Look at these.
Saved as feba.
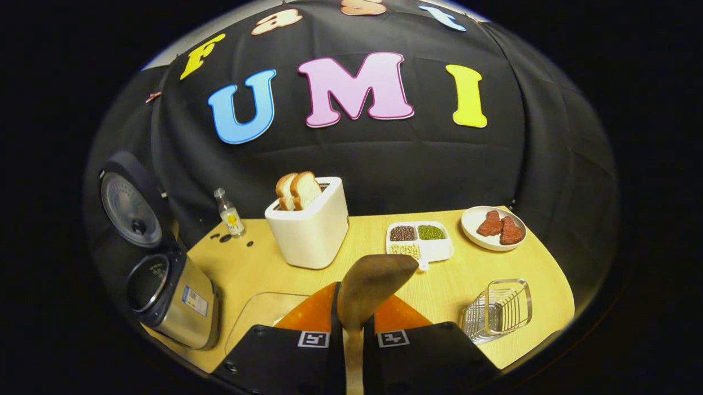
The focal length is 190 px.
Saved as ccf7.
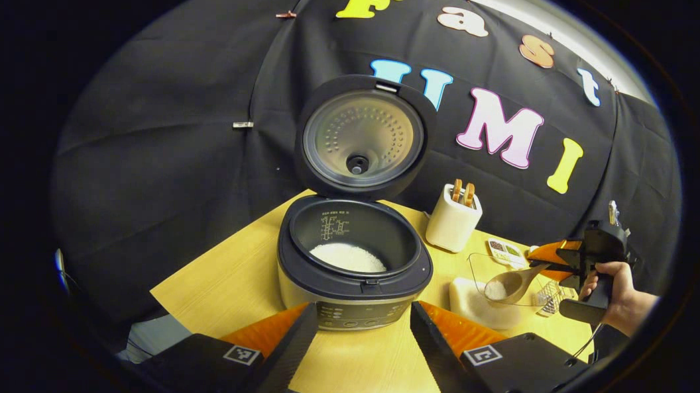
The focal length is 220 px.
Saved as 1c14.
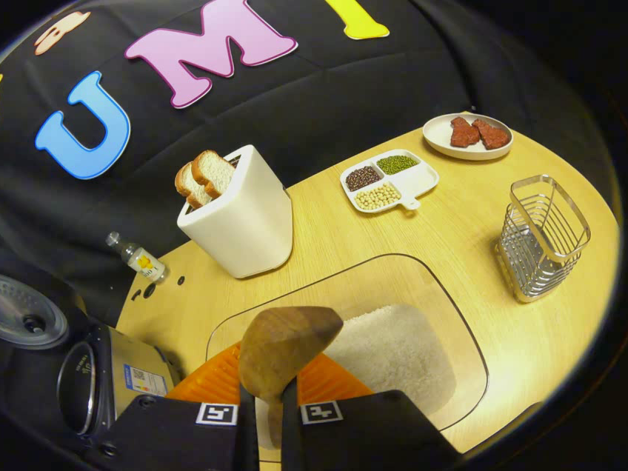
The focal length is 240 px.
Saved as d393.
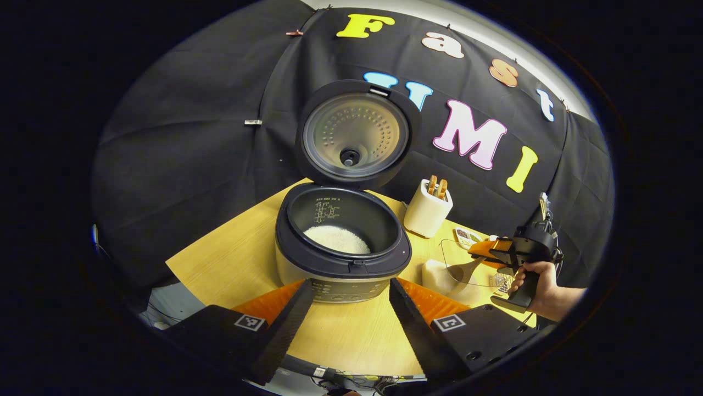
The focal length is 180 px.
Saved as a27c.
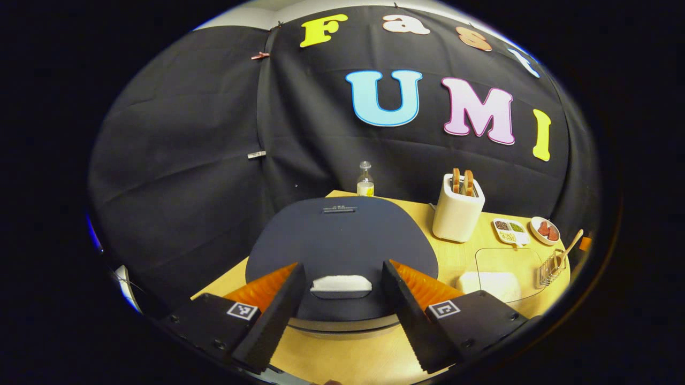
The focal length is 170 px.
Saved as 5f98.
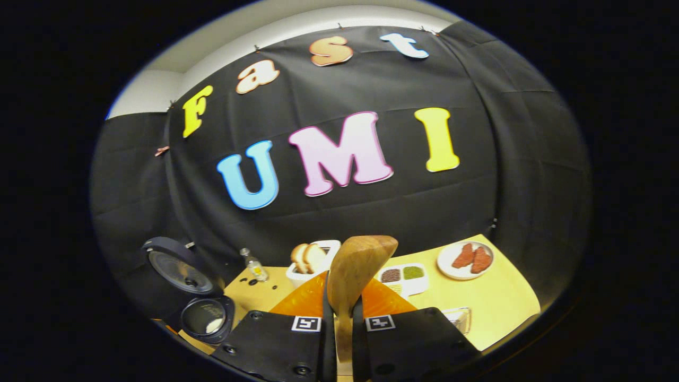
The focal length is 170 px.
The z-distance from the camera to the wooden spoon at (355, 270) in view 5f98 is 7.8 centimeters.
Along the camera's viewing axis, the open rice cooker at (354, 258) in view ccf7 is 39.2 centimeters out.
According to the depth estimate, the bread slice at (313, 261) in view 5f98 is 42.9 centimeters from the camera.
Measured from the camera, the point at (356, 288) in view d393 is 21.5 centimeters away.
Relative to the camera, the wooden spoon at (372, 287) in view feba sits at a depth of 7.1 centimeters.
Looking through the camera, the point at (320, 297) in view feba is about 10.2 centimeters away.
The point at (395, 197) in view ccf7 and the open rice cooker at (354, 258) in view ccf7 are 50.0 centimeters apart.
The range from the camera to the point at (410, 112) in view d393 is 26.3 centimeters.
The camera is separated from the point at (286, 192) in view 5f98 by 68.4 centimeters.
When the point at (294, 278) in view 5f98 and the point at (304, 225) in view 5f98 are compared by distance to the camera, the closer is the point at (294, 278) in view 5f98.
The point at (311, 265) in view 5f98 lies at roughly 42.0 centimeters from the camera.
